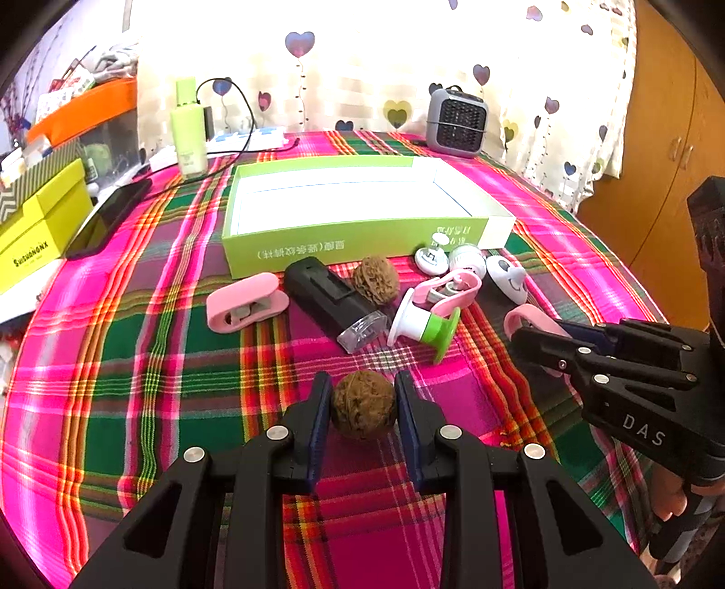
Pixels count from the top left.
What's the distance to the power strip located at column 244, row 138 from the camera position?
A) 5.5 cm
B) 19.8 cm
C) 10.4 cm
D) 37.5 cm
D) 37.5 cm
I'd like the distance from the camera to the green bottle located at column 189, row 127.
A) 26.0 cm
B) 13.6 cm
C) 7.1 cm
A) 26.0 cm
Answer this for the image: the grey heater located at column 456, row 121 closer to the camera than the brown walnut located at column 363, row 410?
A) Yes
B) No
B) No
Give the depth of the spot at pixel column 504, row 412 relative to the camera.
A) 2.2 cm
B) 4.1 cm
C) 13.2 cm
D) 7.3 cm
C) 13.2 cm
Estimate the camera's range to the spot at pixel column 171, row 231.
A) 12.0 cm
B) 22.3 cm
B) 22.3 cm
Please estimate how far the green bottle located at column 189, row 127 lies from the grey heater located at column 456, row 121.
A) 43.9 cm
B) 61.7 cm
A) 43.9 cm
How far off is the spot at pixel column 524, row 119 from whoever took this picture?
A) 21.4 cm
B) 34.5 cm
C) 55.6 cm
C) 55.6 cm
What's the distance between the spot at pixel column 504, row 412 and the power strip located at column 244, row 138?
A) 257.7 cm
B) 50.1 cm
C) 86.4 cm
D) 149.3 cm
B) 50.1 cm
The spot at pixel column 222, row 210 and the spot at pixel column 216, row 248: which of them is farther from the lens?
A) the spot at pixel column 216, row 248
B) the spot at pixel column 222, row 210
B) the spot at pixel column 222, row 210
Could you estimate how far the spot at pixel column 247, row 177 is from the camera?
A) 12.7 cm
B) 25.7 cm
B) 25.7 cm
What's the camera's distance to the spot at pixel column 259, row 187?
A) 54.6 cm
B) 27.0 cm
B) 27.0 cm
